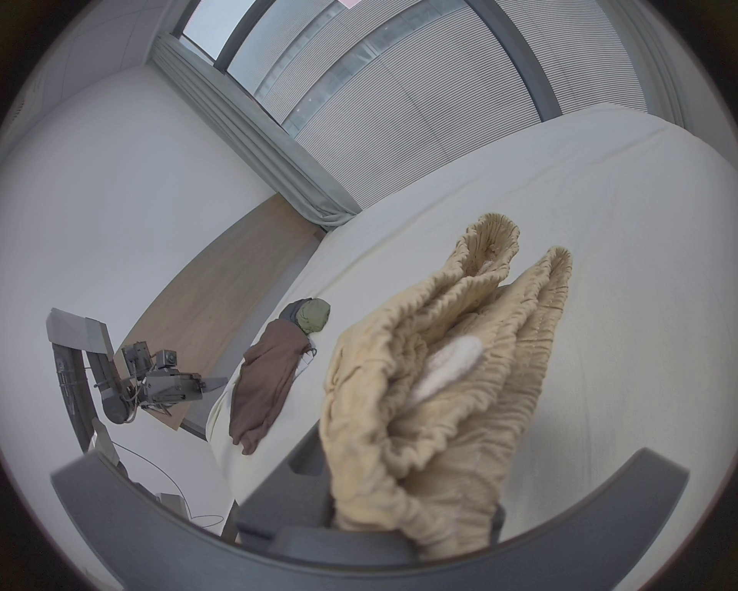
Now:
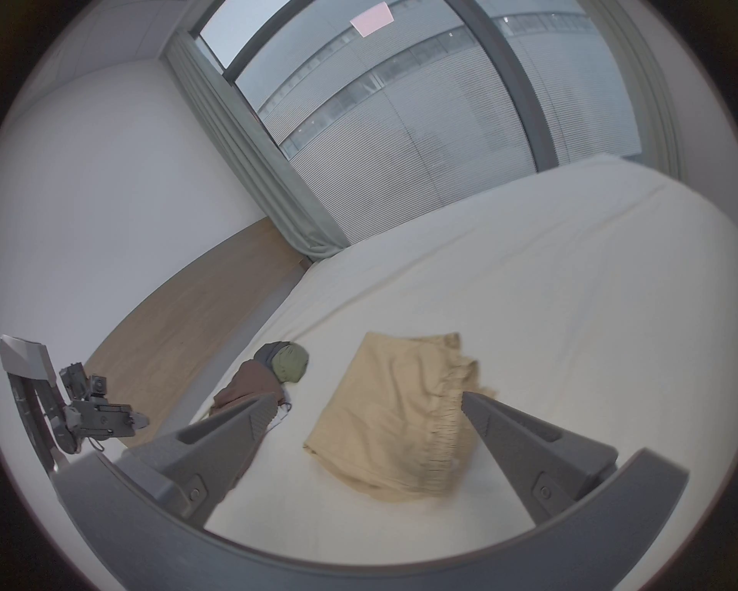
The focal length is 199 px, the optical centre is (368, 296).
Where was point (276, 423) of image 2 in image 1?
[303, 368]
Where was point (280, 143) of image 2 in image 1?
[282, 123]
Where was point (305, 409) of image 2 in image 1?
[326, 350]
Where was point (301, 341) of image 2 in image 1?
[322, 296]
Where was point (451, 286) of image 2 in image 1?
[459, 226]
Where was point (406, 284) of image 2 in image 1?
[417, 233]
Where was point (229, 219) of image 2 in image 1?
[242, 200]
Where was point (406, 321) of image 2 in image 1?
[418, 261]
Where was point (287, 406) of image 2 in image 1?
[313, 352]
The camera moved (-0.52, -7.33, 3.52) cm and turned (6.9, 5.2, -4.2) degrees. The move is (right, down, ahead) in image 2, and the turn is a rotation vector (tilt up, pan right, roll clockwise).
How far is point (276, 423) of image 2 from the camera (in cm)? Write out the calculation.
Match in image 1: (303, 368)
Lens distortion: too large to triangulate
Depth ≈ 37.9 cm
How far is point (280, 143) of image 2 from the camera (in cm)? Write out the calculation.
Match in image 1: (282, 123)
Lens distortion: too large to triangulate
Depth ≈ 104.6 cm
